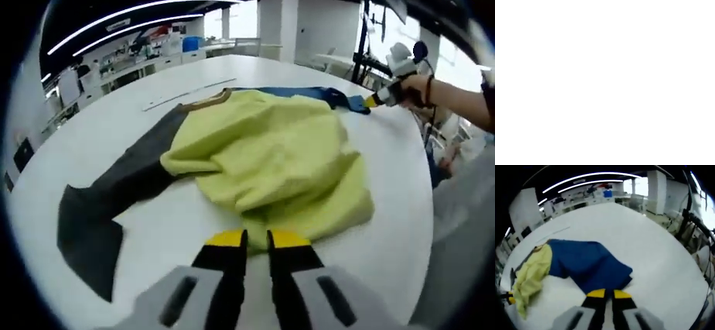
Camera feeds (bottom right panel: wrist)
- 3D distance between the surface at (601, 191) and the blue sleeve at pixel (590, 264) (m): 2.422
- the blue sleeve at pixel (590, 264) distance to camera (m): 0.142
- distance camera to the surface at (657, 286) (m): 0.101
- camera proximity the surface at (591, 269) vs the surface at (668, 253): surface at (591, 269)
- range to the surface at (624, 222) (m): 0.317
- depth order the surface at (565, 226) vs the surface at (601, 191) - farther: surface at (601, 191)
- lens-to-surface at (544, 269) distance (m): 0.155
